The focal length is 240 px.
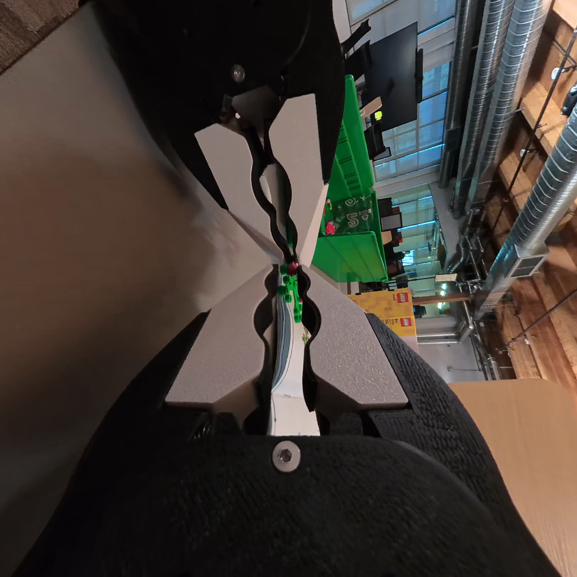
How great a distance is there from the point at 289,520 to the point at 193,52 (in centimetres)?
15.9

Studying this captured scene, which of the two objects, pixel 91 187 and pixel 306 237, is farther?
pixel 306 237

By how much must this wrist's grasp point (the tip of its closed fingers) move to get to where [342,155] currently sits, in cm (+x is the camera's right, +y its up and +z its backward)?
(9.3, 21.5, -26.2)

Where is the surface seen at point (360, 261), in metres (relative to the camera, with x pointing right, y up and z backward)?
(0.108, 0.040, -0.364)

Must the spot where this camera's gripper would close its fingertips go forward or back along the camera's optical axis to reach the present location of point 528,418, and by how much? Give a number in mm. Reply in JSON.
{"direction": "forward", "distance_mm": 281}

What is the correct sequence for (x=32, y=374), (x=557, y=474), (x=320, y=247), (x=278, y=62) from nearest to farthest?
1. (x=32, y=374)
2. (x=278, y=62)
3. (x=320, y=247)
4. (x=557, y=474)

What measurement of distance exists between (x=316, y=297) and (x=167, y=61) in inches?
4.79

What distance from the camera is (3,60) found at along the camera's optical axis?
525mm

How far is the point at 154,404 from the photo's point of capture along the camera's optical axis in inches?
2.52

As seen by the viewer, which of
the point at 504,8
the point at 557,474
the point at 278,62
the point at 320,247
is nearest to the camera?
the point at 278,62

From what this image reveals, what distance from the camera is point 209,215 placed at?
0.176 m

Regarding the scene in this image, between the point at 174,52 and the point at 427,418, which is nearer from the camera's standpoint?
the point at 427,418

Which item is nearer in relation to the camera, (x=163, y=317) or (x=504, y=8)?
(x=163, y=317)

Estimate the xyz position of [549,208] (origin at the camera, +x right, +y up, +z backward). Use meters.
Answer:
(3.048, 0.936, -2.831)

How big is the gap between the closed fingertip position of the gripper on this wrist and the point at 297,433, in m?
0.188

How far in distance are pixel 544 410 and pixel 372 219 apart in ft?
1.547

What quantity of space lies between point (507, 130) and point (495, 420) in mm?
5938

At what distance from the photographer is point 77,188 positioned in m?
0.102

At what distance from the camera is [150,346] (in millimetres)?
122

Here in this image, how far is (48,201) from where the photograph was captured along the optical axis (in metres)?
0.093

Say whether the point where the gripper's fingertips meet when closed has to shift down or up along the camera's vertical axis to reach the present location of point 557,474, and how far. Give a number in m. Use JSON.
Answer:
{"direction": "down", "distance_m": 0.335}

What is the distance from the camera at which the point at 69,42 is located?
10.7 cm

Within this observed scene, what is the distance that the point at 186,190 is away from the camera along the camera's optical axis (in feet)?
0.522

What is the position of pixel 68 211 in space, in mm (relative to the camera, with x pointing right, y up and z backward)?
(-89, 31, -98)

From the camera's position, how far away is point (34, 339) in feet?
0.276

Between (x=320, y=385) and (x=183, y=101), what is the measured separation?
14.0 cm

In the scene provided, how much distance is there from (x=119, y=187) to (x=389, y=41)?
21.354ft
